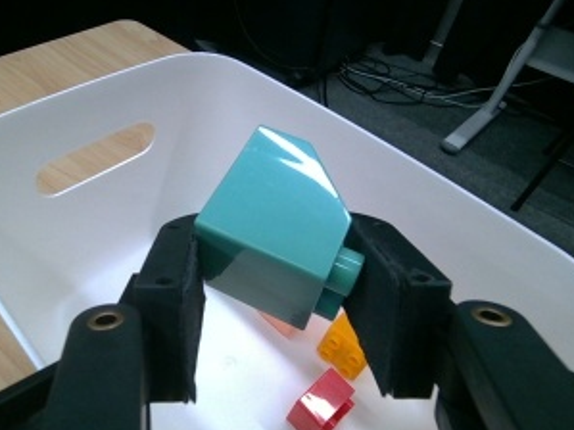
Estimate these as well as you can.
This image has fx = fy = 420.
Q1. How far from the white bin at pixel [457, 208] is the teal block at pixel [275, 223]? Measure in m.
A1. 0.145

Q2. How far from the orange block at pixel [344, 342] is the red block at pixel [321, 402]? Measure in m.
A2. 0.043

Q3. How far from the surface at [131, 22] is the surface at [384, 35]? Measure in m.
A3. 1.781

Q4. How far from the surface at [231, 229] is the surface at [192, 166]? Measure in m.
A4. 0.223

Q5. How far from the surface at [311, 123] is the surface at [390, 123]? Measure in m.
A5. 1.585

Q6. Is the surface at [231, 229] at less than 0.2m from the camera?
A6. yes

Q7. Tell me the distance from the camera to the white bin at pixel [457, 208]. Measure in m.
A7. 0.212

Q8. Depth reading at the orange block at pixel [344, 342]? Measure in m.
A8. 0.267

